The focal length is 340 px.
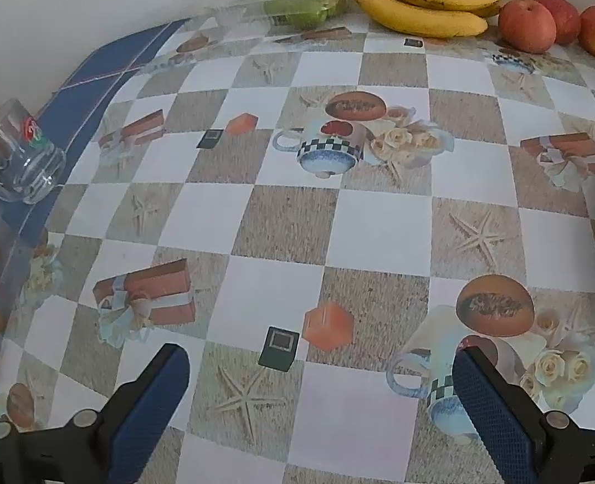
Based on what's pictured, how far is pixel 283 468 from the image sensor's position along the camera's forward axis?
0.530ft

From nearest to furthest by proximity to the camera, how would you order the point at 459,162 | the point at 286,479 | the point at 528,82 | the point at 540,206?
1. the point at 286,479
2. the point at 540,206
3. the point at 459,162
4. the point at 528,82

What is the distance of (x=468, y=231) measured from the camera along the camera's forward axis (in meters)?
0.208

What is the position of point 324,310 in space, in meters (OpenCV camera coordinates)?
(0.016, 0.042, 0.203)

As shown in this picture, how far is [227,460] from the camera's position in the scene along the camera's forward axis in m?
0.169

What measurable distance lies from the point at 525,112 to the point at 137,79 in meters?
0.465

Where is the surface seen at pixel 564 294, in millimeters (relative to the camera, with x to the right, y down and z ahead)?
(175, 34, 172)

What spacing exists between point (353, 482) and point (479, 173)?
22.6 cm

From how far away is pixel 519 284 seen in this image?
18.3cm

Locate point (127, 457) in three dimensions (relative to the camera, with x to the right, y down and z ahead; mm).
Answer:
(-42, 51, 63)

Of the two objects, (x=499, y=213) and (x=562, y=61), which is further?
(x=562, y=61)

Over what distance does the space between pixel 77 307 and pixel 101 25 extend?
0.625m

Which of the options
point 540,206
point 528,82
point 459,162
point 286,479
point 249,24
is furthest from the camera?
point 249,24

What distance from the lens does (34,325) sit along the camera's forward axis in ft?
0.808

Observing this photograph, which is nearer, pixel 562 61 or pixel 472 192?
pixel 472 192

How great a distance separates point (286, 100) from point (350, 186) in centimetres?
12.4

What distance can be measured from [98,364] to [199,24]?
1.681 ft

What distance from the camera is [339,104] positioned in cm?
29.0

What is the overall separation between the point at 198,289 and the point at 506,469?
0.684 feet

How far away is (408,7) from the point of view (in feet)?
1.021

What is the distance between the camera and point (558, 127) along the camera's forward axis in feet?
0.761

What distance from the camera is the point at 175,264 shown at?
0.242 meters

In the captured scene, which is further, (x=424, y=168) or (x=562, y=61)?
(x=562, y=61)
